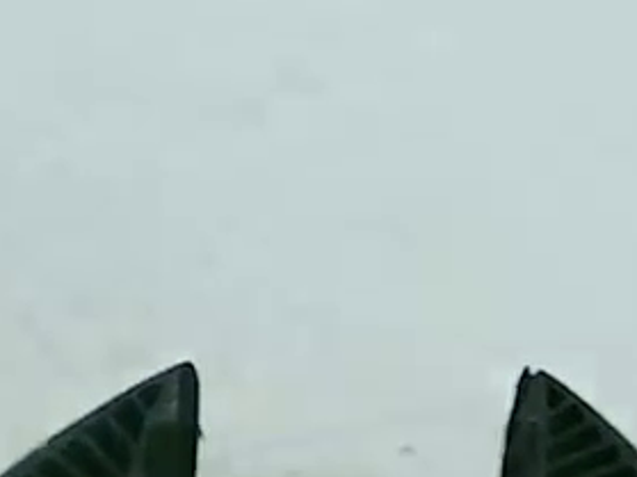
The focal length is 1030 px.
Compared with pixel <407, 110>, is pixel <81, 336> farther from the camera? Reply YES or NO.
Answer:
NO
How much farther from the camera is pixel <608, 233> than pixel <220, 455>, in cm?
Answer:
8.0 centimetres
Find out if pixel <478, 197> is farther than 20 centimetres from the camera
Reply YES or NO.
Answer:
YES
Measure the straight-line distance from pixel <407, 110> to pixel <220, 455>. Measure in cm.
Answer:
17.1 centimetres
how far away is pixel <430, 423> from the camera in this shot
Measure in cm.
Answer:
28.3 centimetres
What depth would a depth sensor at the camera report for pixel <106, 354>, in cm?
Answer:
28.4 centimetres
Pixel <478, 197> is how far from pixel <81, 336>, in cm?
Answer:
14.4 centimetres
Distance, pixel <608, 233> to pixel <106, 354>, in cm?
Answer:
17.1 centimetres
